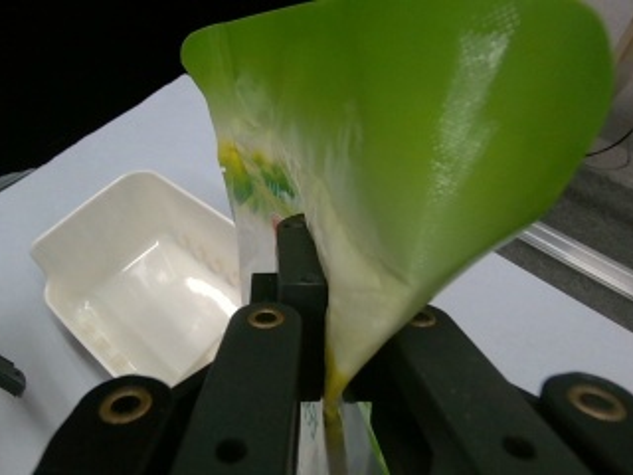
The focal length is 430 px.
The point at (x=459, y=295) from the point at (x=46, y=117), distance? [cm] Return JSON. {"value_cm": 117.3}
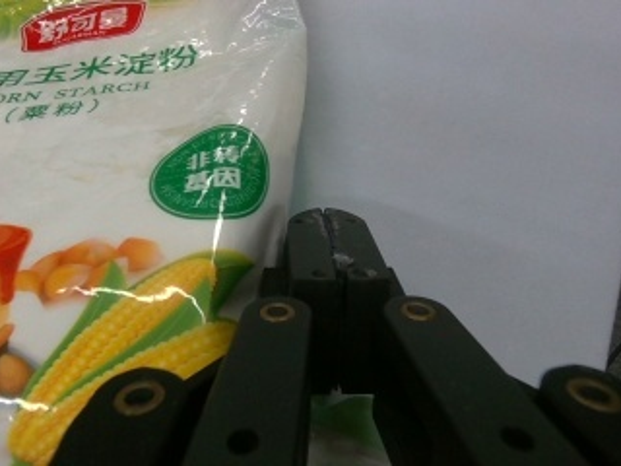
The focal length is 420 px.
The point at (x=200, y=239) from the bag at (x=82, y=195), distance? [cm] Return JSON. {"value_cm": 3.9}
